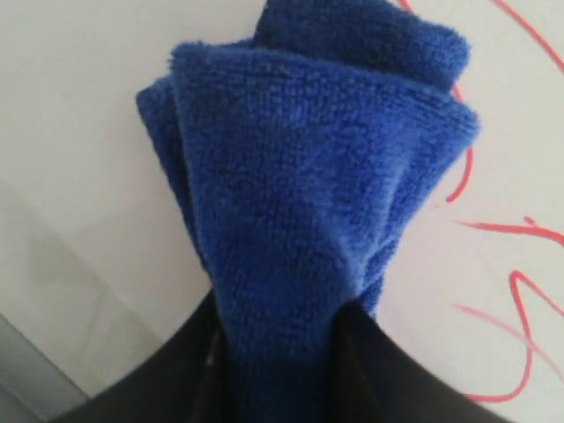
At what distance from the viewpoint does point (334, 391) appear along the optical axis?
9.4 cm

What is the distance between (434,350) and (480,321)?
1.9 cm

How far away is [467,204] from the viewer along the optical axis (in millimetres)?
145

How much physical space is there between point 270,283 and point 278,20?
0.210ft

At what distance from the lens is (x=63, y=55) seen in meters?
0.113

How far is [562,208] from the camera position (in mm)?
152

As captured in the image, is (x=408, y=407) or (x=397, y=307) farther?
(x=397, y=307)

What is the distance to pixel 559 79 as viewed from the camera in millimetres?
142

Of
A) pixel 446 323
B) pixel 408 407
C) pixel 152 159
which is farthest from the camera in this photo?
pixel 446 323

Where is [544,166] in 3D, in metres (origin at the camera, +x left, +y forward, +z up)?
(-0.088, 0.147, 0.009)

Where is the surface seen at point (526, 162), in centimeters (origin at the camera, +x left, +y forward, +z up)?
(-8.2, 14.6, 1.0)

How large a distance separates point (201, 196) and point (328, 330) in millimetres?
42

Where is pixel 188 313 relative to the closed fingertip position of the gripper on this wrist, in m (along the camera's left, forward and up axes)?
(0.028, 0.015, -0.005)

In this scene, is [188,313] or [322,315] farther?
[188,313]

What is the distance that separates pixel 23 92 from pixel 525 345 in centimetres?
18.3

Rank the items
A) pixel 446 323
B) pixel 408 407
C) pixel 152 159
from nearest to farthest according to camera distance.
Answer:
pixel 408 407, pixel 152 159, pixel 446 323

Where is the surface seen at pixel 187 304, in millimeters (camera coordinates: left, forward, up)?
(29, 134, -34)

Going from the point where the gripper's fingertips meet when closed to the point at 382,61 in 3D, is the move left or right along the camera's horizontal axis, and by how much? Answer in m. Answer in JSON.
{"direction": "right", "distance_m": 0.025}

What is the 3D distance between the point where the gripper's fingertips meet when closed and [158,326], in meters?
0.041

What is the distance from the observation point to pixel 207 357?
0.080 metres

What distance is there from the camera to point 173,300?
0.133 m

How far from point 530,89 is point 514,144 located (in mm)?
18

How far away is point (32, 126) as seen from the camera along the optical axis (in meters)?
0.116

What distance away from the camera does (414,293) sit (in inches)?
5.85

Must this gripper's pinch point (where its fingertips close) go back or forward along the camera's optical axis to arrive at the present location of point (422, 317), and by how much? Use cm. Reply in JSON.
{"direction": "forward", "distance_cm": 3.1}

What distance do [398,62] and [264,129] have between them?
38 millimetres

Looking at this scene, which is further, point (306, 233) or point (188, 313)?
point (188, 313)
